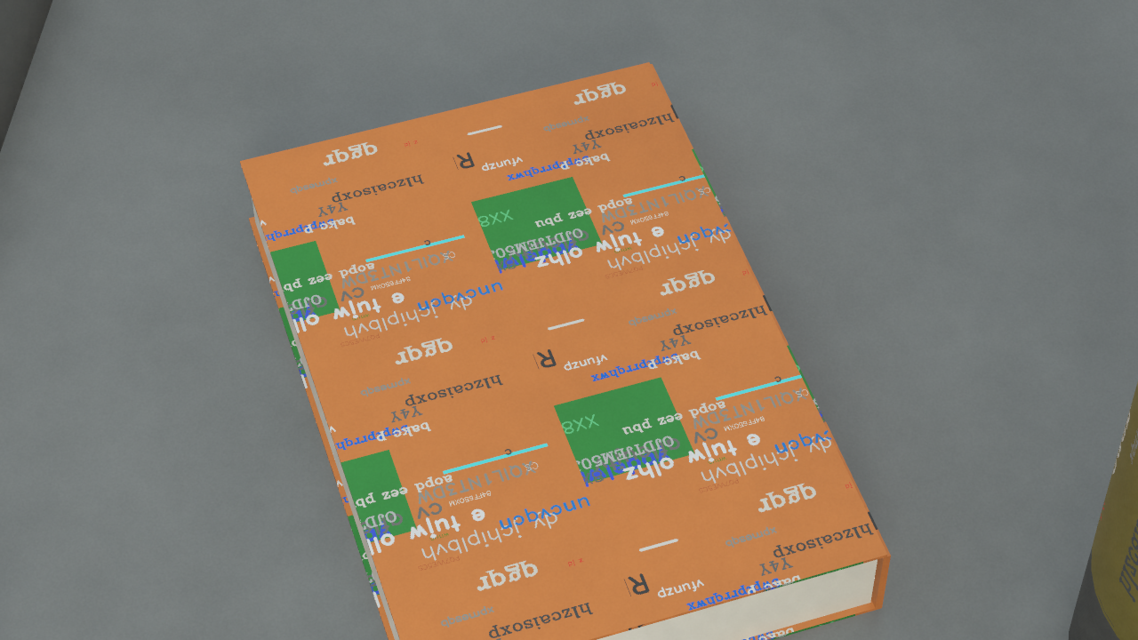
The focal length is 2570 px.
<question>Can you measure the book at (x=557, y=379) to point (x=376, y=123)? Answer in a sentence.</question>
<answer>It comes to 13.4 cm.</answer>
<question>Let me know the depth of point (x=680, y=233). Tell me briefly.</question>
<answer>Maybe 72.6 cm.</answer>
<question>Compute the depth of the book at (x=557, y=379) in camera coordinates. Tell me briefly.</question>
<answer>69.4 cm from the camera.</answer>
